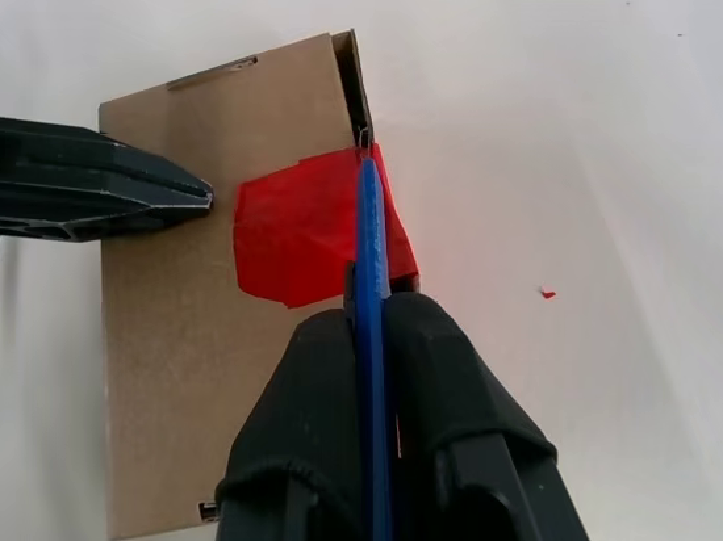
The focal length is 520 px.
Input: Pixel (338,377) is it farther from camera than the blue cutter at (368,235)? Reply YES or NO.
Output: NO.
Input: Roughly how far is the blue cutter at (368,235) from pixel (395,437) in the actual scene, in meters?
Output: About 0.042 m.
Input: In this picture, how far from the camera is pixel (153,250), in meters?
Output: About 0.153 m.
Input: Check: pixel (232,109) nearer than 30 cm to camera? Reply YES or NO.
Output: YES.
